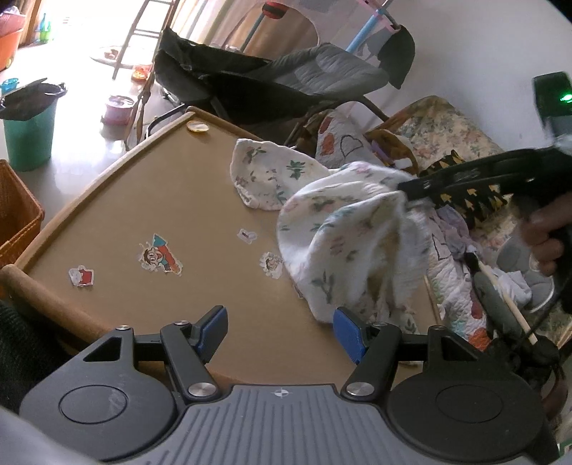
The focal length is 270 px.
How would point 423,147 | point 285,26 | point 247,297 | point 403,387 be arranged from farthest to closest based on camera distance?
point 285,26 > point 423,147 > point 247,297 > point 403,387

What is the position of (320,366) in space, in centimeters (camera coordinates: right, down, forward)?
(3.3, 10.1, 21.4)

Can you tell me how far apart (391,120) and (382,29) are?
583 mm

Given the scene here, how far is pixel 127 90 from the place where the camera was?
1.265 metres

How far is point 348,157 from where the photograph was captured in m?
1.062

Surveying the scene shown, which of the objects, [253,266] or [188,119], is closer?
[253,266]

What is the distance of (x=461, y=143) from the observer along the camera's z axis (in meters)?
1.135

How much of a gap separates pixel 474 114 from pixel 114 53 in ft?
8.677

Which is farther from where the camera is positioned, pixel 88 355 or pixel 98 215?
pixel 98 215

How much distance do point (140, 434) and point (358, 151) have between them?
1.150 metres

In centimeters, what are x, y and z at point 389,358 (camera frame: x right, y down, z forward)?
(3.3, 3.4, 7.3)

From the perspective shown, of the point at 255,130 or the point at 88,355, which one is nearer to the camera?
the point at 88,355

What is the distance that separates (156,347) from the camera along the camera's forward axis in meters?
0.091

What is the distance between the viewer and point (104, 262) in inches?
6.74

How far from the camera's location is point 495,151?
39.75 inches

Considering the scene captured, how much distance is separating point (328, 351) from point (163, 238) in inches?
6.98

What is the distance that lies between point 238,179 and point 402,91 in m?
1.862

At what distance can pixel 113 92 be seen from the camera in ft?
3.861

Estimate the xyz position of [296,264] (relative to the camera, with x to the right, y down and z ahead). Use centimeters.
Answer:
(1.4, 1.5, 25.5)

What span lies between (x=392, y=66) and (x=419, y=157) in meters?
0.594

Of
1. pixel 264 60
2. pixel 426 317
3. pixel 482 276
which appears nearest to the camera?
pixel 426 317

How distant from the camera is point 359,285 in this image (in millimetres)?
230

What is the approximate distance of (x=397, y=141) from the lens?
1154mm
